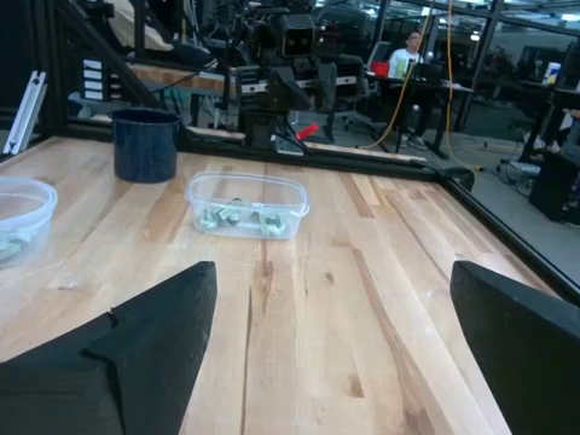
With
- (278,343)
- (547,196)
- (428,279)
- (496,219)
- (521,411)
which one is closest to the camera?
(521,411)

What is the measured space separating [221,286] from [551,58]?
4.58 metres

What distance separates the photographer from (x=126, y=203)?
0.51 m

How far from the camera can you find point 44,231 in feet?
1.24

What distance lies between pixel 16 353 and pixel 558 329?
326 mm

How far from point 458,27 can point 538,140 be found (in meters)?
1.27

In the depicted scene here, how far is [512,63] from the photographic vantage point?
3863 millimetres

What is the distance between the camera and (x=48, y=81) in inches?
26.07

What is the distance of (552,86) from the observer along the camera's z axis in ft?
10.85

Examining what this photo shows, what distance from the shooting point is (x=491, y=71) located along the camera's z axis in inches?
152.65

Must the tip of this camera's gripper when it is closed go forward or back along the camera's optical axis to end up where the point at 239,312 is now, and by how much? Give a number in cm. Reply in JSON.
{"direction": "forward", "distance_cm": 24.2}

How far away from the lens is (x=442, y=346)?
343 millimetres

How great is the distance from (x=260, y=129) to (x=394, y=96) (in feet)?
9.92

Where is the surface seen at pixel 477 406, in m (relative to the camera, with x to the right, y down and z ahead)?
(0.140, 0.141, 0.288)

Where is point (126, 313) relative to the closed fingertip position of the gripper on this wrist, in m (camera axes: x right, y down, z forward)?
(-0.045, 0.000, -0.033)

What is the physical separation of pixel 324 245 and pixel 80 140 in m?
0.49

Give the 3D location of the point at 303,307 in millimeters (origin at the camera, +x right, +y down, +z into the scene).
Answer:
(13, 83, 368)

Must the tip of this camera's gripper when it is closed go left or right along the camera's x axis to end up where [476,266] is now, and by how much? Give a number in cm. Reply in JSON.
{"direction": "right", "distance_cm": 3.3}

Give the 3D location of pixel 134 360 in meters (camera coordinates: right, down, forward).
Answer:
(-0.025, 0.023, 0.065)

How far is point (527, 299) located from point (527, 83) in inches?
164.18

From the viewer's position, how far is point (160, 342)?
0.07 m

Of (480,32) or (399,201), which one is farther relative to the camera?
(480,32)

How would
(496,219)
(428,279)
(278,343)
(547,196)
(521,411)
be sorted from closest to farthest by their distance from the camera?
(521,411) < (278,343) < (428,279) < (496,219) < (547,196)

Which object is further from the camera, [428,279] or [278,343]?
[428,279]

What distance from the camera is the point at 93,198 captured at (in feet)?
1.67

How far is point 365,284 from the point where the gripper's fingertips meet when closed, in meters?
0.32

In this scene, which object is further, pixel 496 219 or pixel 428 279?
pixel 496 219
